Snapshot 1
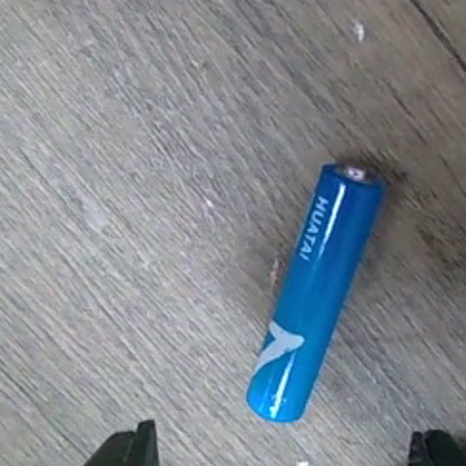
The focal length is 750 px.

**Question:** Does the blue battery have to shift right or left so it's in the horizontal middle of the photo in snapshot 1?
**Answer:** left

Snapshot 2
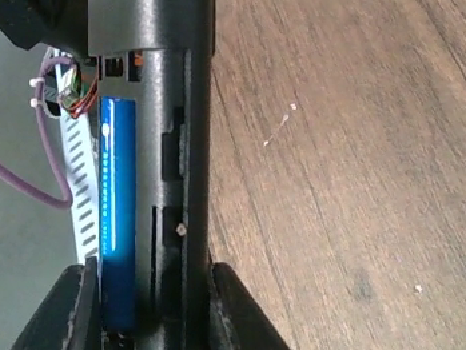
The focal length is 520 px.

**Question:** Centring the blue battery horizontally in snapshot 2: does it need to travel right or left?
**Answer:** right

